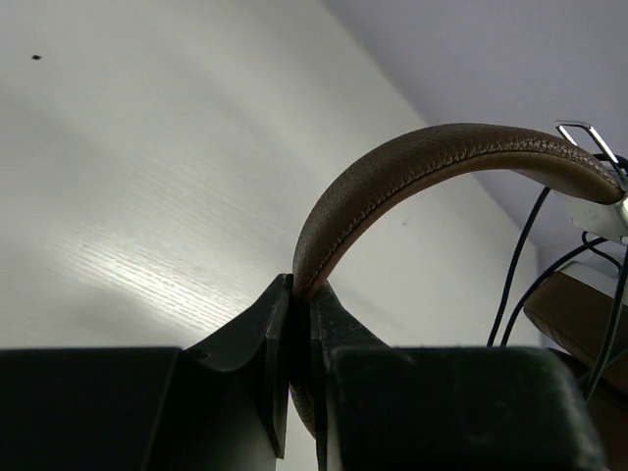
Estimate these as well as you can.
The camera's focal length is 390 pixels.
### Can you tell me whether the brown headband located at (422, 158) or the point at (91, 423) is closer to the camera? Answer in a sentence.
It looks like the point at (91, 423) is nearer.

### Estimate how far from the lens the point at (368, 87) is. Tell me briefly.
49.6 cm, roughly.

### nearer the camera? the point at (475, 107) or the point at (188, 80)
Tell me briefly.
Closer: the point at (188, 80)

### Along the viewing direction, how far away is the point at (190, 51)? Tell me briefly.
Estimated at 32.0 cm.

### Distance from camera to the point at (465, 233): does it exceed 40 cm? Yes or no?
Yes.

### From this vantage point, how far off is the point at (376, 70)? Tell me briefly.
Close to 52.0 cm.

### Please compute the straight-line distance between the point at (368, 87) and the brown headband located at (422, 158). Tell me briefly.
Close to 42.5 cm.

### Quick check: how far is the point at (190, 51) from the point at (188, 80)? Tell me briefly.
Somewhere around 2.9 cm.

